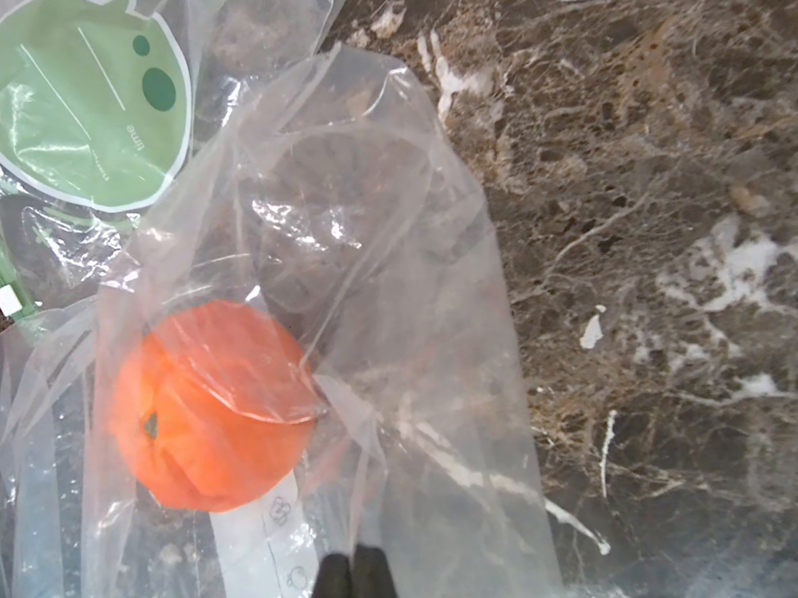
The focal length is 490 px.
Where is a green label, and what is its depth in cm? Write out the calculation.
Pixel: (76, 87)
Opposite edges: (3, 17), (174, 174)
Size in pixels = √((174 - 3)² + (174 - 17)²) = 232 px
Physical size ≈ 10.4 cm
Distance from the camera = focal length × physical size / size in pixels = 490 × 10.4 / 232 = 22.0 cm
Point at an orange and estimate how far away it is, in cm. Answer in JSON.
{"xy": [212, 415], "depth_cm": 17.6}
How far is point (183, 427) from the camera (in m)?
0.17
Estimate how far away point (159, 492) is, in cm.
18.3
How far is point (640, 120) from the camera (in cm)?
17.0
